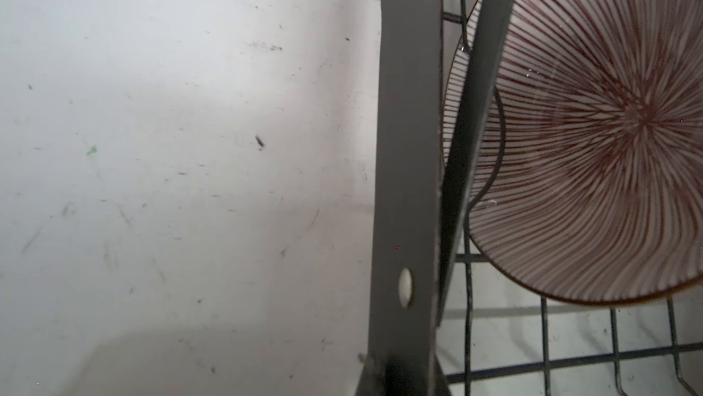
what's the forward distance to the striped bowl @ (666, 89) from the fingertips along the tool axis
2.0in
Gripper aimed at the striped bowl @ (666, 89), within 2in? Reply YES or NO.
NO
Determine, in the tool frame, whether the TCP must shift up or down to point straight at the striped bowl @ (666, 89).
up
